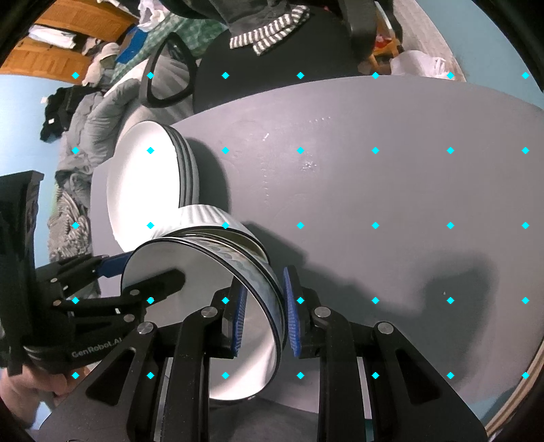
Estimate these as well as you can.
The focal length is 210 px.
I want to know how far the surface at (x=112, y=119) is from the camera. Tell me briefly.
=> The camera is 64.4 centimetres from the surface at (x=112, y=119).
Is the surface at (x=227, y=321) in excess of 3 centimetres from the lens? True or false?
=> true
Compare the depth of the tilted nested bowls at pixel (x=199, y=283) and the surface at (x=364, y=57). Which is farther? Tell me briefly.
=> The surface at (x=364, y=57) lies farther out.
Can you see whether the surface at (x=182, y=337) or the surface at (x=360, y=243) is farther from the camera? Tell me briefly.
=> The farther one is the surface at (x=360, y=243).
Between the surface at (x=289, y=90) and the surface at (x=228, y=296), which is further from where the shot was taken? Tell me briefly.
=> The surface at (x=289, y=90) is further away.
